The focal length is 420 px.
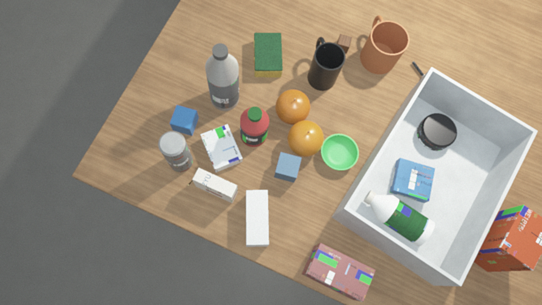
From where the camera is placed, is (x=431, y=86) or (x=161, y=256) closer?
(x=431, y=86)

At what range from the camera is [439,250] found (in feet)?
3.012

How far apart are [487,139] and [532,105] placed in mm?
163

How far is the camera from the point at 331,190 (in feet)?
3.103

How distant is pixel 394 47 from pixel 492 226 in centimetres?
47.8

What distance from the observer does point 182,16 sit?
3.455 ft

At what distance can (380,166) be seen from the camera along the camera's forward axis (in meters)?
0.966

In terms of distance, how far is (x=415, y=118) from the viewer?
100.8 centimetres

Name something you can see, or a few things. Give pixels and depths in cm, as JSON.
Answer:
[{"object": "mug", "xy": [327, 60], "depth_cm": 100.5}, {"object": "block", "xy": [344, 42], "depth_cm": 102.5}, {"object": "bottle", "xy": [222, 78], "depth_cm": 83.5}, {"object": "box", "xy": [412, 180], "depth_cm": 93.2}]

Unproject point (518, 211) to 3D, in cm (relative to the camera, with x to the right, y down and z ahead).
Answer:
(47.9, 11.4, 80.7)

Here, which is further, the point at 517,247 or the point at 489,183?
the point at 489,183

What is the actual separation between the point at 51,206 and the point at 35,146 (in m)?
0.256

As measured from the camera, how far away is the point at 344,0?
1097 mm

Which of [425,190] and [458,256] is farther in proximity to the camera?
[425,190]

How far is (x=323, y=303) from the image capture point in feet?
5.118

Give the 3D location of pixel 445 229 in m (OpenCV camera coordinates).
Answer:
(0.391, 0.173, 0.933)

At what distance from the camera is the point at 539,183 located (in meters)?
0.982

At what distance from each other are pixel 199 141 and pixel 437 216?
0.568 m
